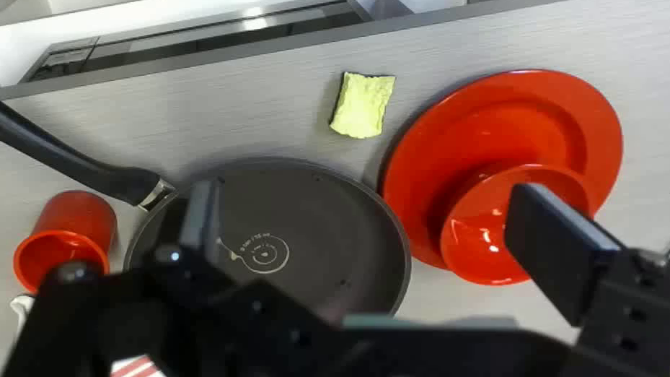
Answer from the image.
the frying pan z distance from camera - 62 centimeters
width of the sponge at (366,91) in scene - 5 centimeters
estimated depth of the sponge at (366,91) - 52 centimeters
